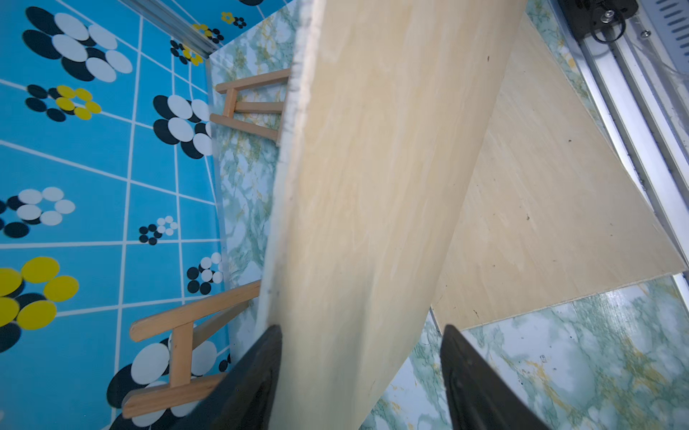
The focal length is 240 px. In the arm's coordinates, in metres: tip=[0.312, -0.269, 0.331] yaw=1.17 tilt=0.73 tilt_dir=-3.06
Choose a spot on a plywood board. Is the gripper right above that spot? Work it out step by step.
Plywood board: at (558, 236)
Going straight down, the gripper lands at: (433, 268)
Error right in the image ≈ 0.165 m
Error up in the image ≈ 0.042 m
Image right, in the arm's axes = (cos(yaw), sin(yaw)) = (cos(1.17), sin(1.17)) = (0.390, 0.921)
Image up, in the arm's axes = (-sin(yaw), cos(yaw)) = (-0.921, 0.390)
Move = error right × image right + error up × image up = 0.165 × (0.390, 0.921) + 0.042 × (-0.921, 0.390) = (0.026, 0.168) m
Goal = tip + move = (0.312, -0.269) + (0.026, 0.168) = (0.338, -0.101) m
Length of the move = √(0.026² + 0.168²) = 0.170 m
Lined up (within 0.02 m)? 0.170 ≥ 0.02, so no
